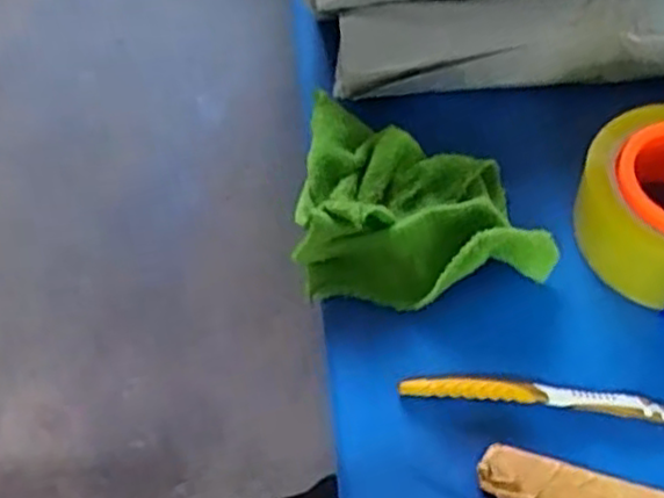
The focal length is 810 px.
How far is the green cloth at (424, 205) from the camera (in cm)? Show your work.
Edges: (292, 251), (559, 251)
Real span ≈ 14.1 cm
Apparent span = 559 − 292 = 267 px
Depth = focal length × real span / apparent span = 810 × 14.1 / 267 = 42.8 cm
